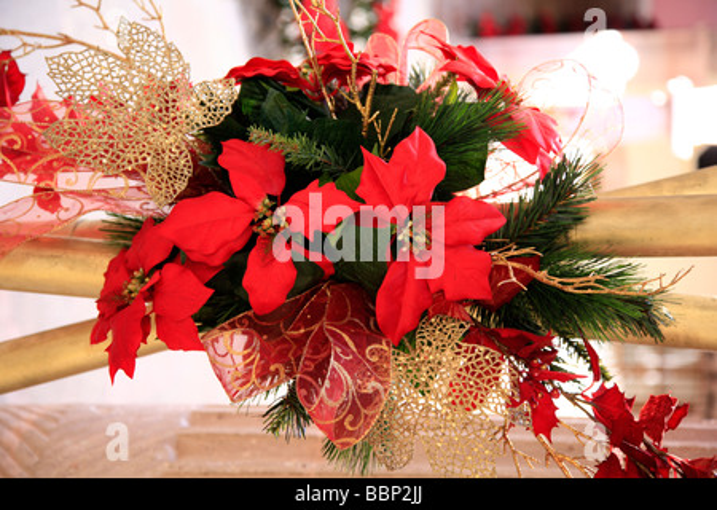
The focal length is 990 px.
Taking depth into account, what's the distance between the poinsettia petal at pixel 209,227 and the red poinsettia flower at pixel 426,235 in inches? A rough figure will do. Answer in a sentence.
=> I get 9in.
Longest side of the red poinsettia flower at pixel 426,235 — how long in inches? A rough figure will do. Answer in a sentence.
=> I'd put the red poinsettia flower at pixel 426,235 at 8in.
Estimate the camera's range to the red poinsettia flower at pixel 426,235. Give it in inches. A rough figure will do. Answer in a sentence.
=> It's 40in away.
